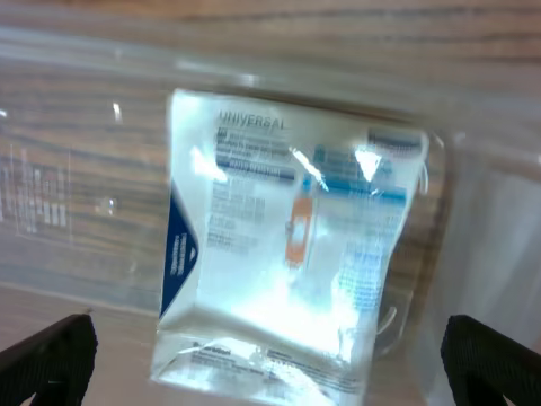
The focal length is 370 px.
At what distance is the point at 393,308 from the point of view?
0.567 ft

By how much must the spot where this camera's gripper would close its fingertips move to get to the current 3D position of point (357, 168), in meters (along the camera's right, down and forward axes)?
(0.029, -0.045, 0.019)

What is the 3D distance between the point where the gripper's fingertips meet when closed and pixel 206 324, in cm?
4.5

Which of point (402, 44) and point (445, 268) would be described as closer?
point (402, 44)

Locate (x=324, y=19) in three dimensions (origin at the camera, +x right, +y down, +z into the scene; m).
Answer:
(0.021, -0.073, 0.145)

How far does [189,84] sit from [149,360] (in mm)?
145

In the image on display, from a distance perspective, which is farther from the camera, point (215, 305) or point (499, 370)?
point (215, 305)

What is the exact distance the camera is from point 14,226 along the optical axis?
18.2 cm

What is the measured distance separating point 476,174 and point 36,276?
0.218 m

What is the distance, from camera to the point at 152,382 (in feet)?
0.654

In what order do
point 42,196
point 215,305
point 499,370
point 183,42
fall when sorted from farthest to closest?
point 42,196 → point 183,42 → point 215,305 → point 499,370

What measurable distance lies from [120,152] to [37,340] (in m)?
0.107

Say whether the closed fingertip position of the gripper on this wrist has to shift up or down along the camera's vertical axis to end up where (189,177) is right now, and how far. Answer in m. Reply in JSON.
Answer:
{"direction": "up", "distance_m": 0.043}

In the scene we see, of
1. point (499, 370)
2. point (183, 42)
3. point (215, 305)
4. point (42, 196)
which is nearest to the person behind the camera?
point (499, 370)

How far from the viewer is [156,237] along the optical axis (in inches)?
6.92

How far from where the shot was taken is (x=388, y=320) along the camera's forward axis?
0.573 ft

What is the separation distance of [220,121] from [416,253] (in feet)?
0.351

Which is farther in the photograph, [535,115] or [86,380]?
[535,115]

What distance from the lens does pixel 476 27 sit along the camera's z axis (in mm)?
140

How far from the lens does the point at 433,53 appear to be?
14.4 cm

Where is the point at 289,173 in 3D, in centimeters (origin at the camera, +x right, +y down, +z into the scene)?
(0.6, -0.9, 11.6)

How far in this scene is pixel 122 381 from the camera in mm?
201

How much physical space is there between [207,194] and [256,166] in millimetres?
19

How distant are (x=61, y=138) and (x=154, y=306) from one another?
0.306 feet

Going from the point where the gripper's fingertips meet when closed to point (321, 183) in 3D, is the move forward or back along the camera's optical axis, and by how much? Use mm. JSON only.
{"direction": "forward", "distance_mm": 20}

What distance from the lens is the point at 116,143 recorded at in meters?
0.166

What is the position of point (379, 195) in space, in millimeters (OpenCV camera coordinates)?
(34, -2, 115)
